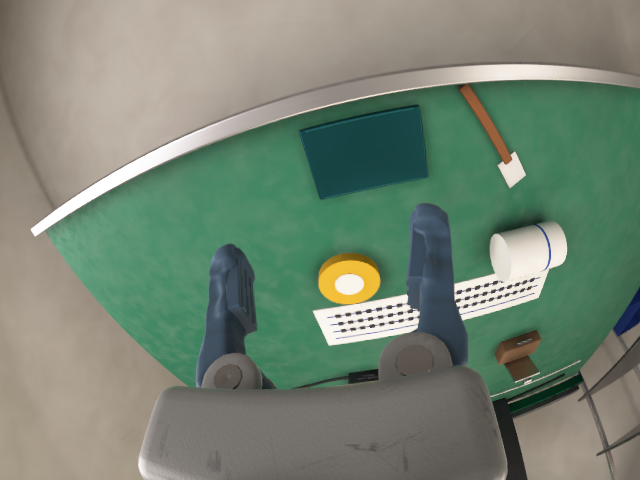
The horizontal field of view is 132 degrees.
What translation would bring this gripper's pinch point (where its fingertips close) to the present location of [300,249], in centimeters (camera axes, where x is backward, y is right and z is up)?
(-39.0, -3.9, -1.6)

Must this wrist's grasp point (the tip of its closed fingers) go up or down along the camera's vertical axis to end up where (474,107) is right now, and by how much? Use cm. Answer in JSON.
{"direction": "up", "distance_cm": 19.8}

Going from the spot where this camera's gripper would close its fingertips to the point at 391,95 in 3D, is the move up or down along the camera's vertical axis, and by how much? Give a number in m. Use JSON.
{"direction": "up", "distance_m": 0.205}

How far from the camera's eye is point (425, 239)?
9.4 centimetres

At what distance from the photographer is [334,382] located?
2.769 feet

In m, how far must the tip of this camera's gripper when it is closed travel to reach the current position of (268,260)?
0.423

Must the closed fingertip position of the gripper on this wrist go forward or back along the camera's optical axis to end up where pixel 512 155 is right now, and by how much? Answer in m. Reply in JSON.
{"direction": "forward", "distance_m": 0.256}

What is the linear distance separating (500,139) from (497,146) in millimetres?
13

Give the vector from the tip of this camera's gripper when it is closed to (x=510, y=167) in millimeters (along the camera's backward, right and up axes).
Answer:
(-269, 327, 127)

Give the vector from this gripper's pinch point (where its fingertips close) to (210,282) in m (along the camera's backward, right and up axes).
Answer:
(0.014, -0.049, -0.016)

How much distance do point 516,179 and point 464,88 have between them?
198mm

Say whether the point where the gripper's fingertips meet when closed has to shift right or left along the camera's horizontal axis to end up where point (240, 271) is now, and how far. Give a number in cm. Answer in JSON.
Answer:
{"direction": "left", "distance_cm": 3.6}

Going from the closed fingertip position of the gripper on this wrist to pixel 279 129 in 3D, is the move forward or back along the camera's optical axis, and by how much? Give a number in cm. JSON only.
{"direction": "forward", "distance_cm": 26.0}

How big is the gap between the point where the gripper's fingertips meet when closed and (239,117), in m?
0.297

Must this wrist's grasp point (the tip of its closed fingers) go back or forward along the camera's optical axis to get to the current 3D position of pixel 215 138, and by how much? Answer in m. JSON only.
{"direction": "forward", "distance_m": 0.236}

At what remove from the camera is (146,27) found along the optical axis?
32.27 inches

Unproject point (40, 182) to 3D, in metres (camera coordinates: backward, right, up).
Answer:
(-1.251, -2.018, 0.415)

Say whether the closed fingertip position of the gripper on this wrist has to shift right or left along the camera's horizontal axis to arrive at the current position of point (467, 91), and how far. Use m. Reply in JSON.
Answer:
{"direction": "right", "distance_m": 0.211}

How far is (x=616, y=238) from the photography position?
46.6cm
